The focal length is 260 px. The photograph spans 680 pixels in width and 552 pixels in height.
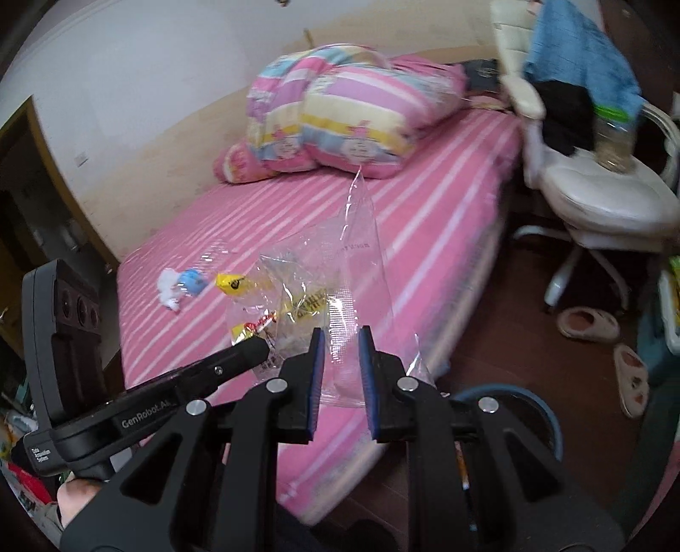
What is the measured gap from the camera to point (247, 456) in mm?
49

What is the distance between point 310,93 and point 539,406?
934 millimetres

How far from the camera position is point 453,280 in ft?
1.62

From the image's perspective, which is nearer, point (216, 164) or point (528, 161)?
point (528, 161)

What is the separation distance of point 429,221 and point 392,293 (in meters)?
0.18

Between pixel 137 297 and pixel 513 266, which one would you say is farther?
pixel 513 266

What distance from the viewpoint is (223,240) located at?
72.7 cm

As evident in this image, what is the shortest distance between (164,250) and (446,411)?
1.17 meters

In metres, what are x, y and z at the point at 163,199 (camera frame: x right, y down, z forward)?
(-1.262, -0.525, 1.503)

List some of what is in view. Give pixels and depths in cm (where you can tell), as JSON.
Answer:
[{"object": "white crumpled tissue", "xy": [168, 289], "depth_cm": 55.7}, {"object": "folded quilt", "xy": [353, 115], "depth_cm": 58.7}, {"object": "white office chair", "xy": [595, 191]}, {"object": "clear plastic bag", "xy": [353, 263]}, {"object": "pink striped bed", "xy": [425, 212], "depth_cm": 50.5}, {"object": "blue-rimmed bin", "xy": [548, 421]}]

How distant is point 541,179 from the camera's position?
513mm

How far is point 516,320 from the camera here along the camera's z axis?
0.74 m

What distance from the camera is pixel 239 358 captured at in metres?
0.14

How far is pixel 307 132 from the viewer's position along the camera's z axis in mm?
693

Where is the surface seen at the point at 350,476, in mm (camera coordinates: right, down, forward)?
(20, 402, 402)

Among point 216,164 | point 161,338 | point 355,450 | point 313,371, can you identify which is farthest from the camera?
point 216,164

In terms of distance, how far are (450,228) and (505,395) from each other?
35.3cm

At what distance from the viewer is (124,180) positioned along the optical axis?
1.24 meters
